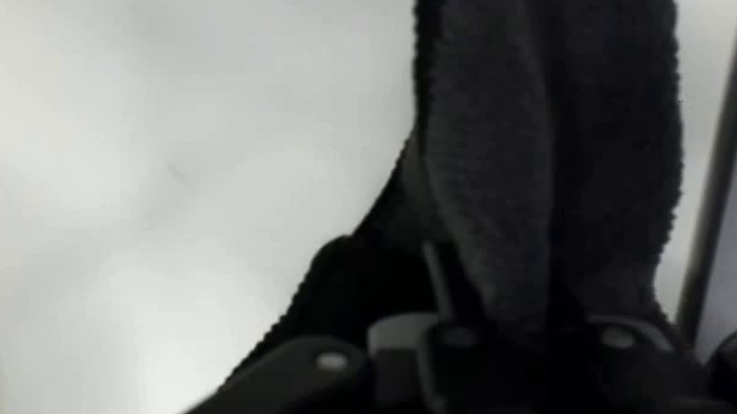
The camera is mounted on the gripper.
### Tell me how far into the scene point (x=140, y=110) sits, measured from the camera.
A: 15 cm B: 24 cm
B: 24 cm

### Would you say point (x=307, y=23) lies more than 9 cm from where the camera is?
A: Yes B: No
A: Yes

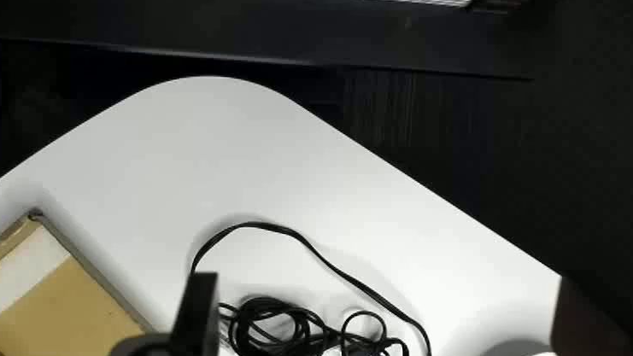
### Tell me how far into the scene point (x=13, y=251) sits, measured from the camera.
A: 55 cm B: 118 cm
A: 55 cm

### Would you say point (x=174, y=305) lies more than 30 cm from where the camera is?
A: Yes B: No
A: Yes

